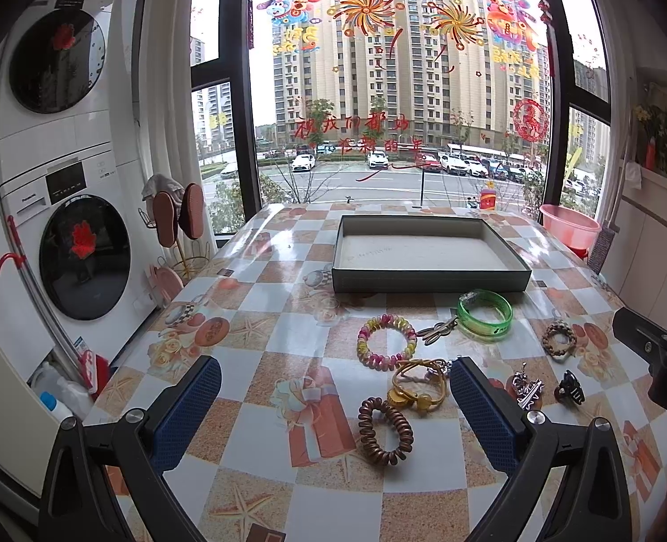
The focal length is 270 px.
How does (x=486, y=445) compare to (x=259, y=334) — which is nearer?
(x=486, y=445)

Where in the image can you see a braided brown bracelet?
[558,340]

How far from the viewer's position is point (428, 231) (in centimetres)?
50.9

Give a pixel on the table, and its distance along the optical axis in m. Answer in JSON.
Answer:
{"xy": [265, 340], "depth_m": 0.290}

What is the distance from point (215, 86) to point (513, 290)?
1.547m

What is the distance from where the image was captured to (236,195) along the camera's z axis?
148.9cm

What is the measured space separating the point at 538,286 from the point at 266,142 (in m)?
1.361

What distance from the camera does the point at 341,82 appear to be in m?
1.102

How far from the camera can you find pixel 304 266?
42.7cm

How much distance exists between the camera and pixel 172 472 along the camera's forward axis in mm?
147

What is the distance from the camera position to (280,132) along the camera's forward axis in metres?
1.261

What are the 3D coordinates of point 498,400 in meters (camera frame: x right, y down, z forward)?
(0.054, 0.042, 0.071)

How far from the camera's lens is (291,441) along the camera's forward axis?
0.185 meters

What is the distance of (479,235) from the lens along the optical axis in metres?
0.492

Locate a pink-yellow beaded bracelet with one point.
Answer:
(387, 341)

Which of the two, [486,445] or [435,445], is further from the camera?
[435,445]

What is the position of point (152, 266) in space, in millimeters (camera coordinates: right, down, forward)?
(-907, -29, 1159)

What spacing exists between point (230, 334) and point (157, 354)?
0.095 meters

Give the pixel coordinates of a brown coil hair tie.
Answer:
(385, 431)

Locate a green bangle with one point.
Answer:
(484,315)

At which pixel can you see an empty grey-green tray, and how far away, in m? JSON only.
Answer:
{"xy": [429, 280], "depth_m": 0.337}

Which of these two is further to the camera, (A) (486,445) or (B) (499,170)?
(B) (499,170)

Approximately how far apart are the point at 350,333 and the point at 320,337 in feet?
0.109
